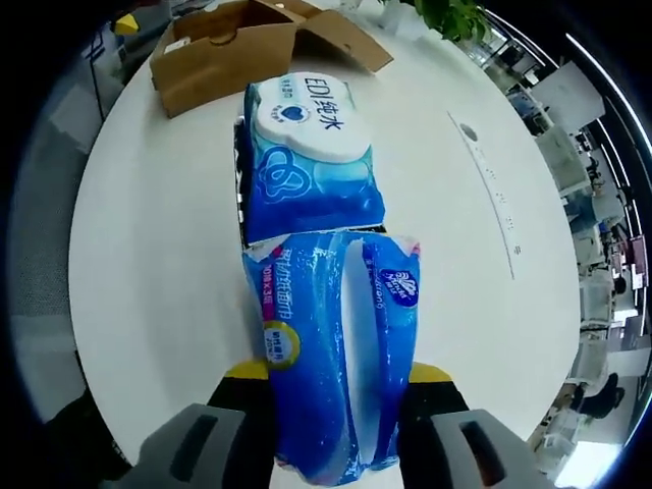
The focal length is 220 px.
The range from the camera to the wet-wipe pack seen at (306, 153) is 0.110m.
The range from the camera to the blue soft tissue pack seen at (332, 346) is 0.072m.
The range from the camera to the spot at pixel (348, 335) is 0.076m.
The range from the camera to the spot at pixel (185, 198) is 0.146m.
The range from the camera to the spot at pixel (182, 126) is 0.153m.
The range from the camera to the spot at pixel (223, 330) is 0.139m.
